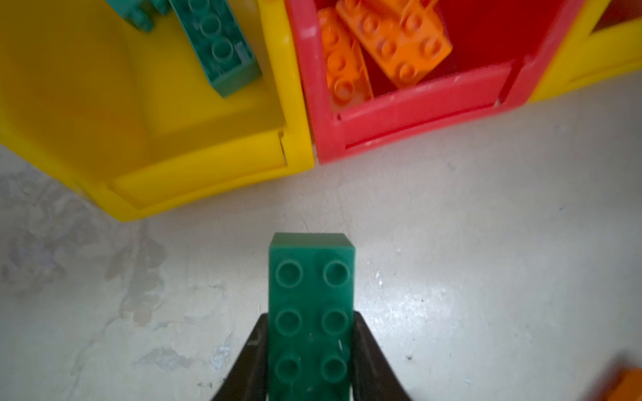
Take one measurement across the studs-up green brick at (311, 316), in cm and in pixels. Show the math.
True size ~ 3.0 cm
Endpoints: (268, 316), (353, 317)
Size in the image = sqrt((353 - 268)**2 + (317 - 316)**2) = 85 px
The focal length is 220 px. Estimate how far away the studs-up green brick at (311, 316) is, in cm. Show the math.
Depth = focal length * true size / size in the image = 220 * 3.0 / 85 = 7.8 cm
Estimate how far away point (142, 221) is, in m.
0.163
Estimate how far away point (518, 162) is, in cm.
15.6
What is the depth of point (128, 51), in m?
0.159
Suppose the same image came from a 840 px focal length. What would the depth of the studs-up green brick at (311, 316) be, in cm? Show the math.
Depth = focal length * true size / size in the image = 840 * 3.0 / 85 = 29.6 cm
